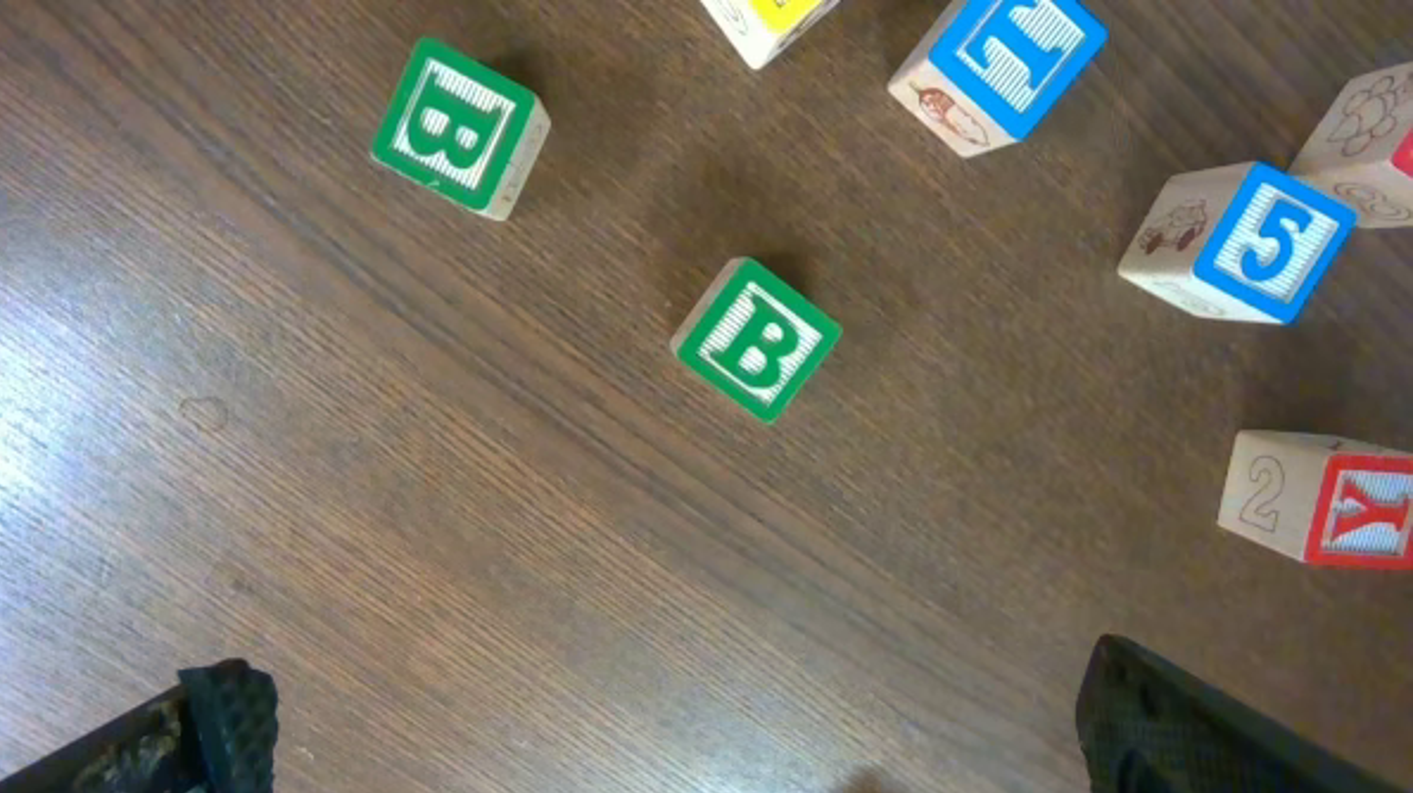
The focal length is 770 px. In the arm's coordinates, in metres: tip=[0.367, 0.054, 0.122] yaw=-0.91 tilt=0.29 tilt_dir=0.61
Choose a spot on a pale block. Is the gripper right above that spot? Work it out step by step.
Pale block: at (1314, 487)
Spot straight below the gripper: (645, 468)
Offset right in the picture ≈ 0.174 m
Offset up in the picture ≈ 0.003 m
Picture right, in the arm's axes = (cos(yaw), sin(yaw)) = (cos(-0.91), sin(-0.91)) = (0.614, -0.790)
Picture up, in the arm's axes = (-sin(yaw), cos(yaw)) = (0.790, 0.614)
Move = offset right * picture right + offset up * picture up = 0.174 * (0.614, -0.790) + 0.003 * (0.790, 0.614) = (0.109, -0.136) m
Target = tip + move = (0.367, 0.054) + (0.109, -0.136) = (0.476, -0.082) m
Distance to move = sqrt(0.109^2 + (-0.136)^2) = 0.174 m
Lined up (within 0.02 m)? 0.174 >= 0.02, so no
